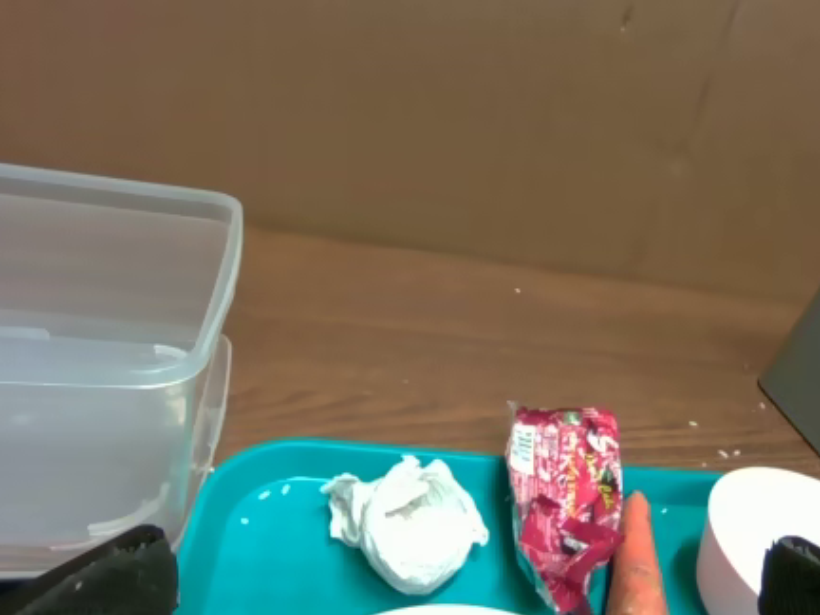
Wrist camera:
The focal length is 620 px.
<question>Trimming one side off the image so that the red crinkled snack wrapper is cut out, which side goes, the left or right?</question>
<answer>right</answer>
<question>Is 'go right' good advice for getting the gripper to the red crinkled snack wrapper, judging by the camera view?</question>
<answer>yes</answer>
